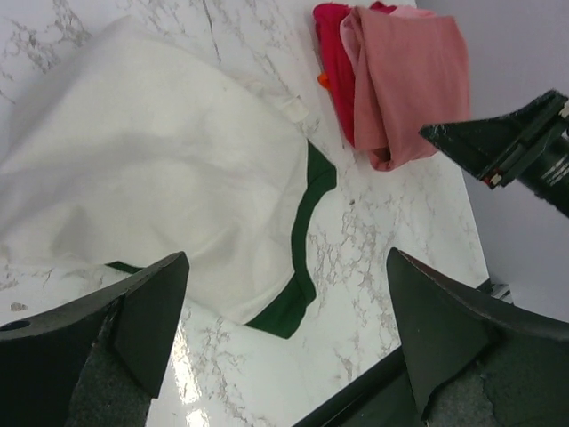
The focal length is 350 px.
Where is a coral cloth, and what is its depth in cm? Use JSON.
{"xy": [412, 70], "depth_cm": 49.0}
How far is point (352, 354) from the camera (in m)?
0.463
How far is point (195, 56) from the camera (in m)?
0.339
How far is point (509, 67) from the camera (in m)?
0.689
